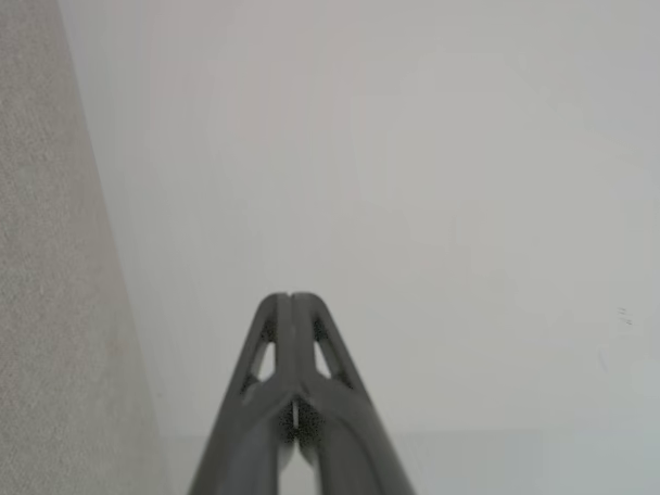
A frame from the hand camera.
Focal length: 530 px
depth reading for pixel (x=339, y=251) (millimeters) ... 677
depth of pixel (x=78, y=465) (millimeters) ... 334
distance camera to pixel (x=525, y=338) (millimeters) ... 762
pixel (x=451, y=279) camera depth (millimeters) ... 701
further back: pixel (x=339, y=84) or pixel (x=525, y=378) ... pixel (x=525, y=378)
